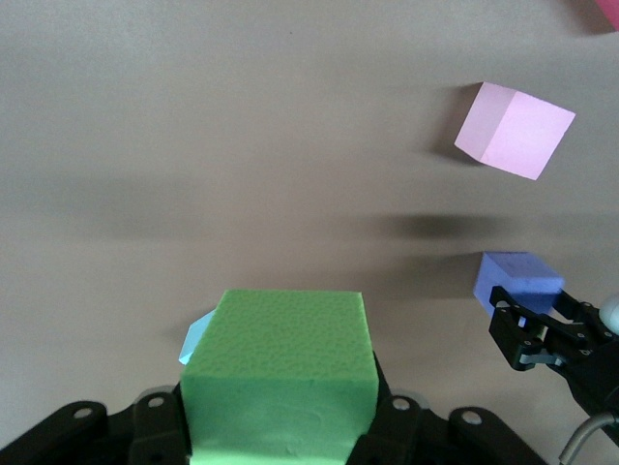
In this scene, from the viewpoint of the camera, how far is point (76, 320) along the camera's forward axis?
45.7 centimetres

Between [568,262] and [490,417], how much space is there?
0.438m

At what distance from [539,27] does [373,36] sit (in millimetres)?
148

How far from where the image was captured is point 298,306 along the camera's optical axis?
15.3cm

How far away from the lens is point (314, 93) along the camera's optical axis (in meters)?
0.347

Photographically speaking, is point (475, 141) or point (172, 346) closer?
point (475, 141)

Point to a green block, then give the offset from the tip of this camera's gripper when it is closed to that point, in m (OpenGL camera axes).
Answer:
[281, 373], offset (0.001, 0.020, 0.048)

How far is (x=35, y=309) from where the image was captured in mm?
446

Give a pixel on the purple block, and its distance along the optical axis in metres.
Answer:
(517,279), 0.390 metres

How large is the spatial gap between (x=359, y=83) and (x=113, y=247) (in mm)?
311

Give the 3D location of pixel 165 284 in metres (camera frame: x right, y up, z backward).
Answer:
(-0.172, -0.056, -0.439)

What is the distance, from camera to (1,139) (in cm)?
35.1

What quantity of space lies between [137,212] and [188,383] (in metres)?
0.320

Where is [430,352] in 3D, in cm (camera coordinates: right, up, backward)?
(16.3, -15.9, -51.6)

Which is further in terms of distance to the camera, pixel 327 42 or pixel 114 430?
pixel 327 42

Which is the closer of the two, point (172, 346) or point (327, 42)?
point (327, 42)

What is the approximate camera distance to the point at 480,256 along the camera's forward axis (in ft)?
1.458

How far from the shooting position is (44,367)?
49.1cm

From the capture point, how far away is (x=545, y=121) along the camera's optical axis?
1.020ft
